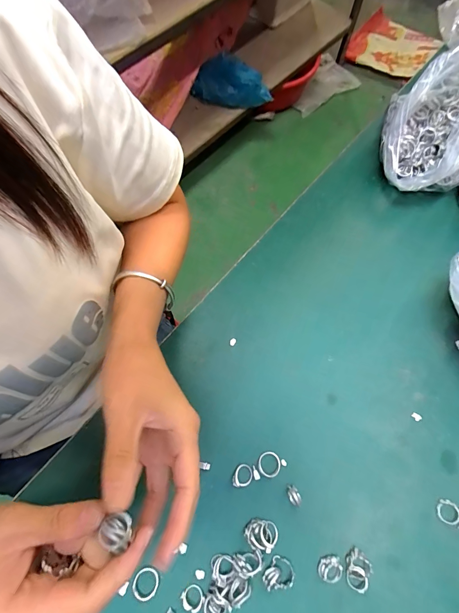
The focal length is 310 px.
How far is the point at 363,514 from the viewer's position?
0.306 metres

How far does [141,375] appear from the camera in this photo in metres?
0.210

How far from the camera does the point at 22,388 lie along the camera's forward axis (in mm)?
234

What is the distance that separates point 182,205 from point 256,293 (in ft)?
0.433

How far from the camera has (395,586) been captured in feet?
0.951

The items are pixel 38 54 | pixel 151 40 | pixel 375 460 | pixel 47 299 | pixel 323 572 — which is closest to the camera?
pixel 38 54

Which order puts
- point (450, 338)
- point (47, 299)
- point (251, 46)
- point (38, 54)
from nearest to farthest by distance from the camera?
point (38, 54) → point (47, 299) → point (450, 338) → point (251, 46)

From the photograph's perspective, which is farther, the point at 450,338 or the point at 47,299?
the point at 450,338

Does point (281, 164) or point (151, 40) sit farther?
point (281, 164)

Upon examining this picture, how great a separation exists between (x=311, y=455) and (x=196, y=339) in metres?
0.169

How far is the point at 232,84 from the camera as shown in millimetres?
1047

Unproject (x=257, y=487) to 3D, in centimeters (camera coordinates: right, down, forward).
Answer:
(2.7, 17.7, 30.6)

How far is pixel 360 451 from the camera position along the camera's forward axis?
32.5cm

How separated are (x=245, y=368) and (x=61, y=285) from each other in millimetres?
204

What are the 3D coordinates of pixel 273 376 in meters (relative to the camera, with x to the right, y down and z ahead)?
(0.049, 0.077, 0.347)

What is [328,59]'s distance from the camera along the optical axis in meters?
1.415

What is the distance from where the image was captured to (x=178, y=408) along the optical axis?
205 millimetres

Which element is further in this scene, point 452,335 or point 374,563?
point 452,335

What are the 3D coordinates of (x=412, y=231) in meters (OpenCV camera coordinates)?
(0.239, -0.097, 0.409)

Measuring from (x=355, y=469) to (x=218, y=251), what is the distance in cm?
103.0

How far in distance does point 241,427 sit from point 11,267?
25.0cm

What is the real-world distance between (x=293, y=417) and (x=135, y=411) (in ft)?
0.642

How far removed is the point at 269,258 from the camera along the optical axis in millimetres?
391
